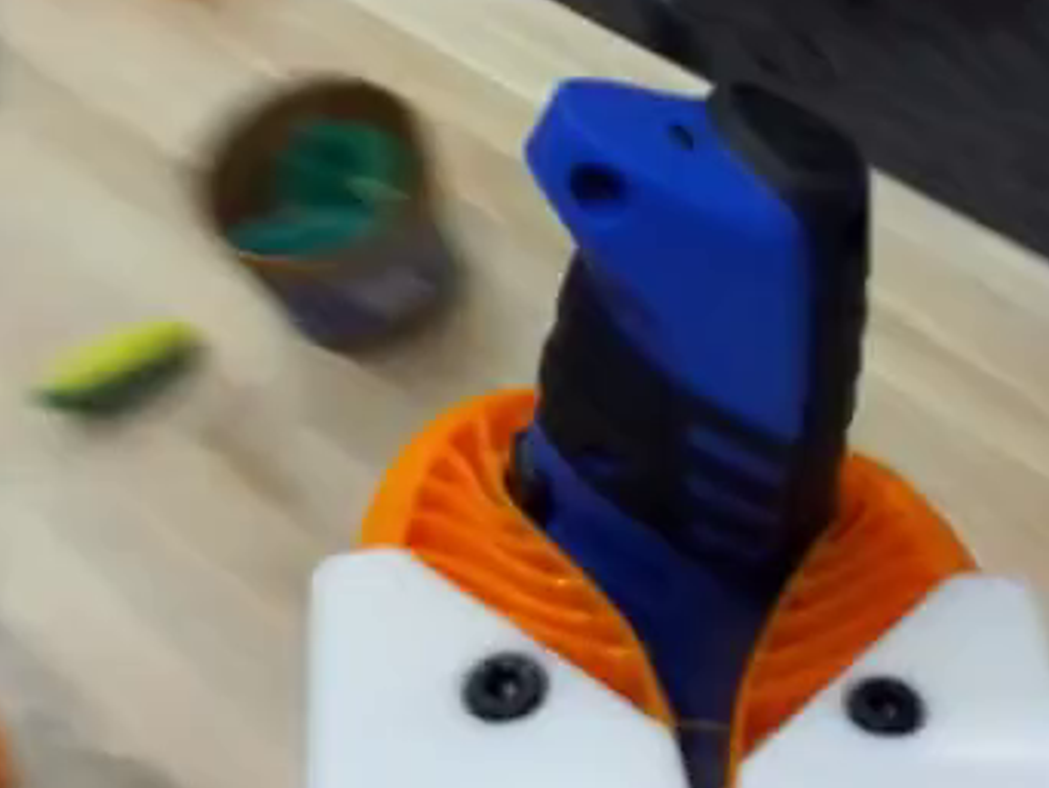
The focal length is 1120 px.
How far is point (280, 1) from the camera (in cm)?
84.3
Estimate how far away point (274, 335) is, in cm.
69.5
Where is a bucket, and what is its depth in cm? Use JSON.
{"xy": [357, 289], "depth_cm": 63.4}
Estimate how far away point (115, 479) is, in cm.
64.8
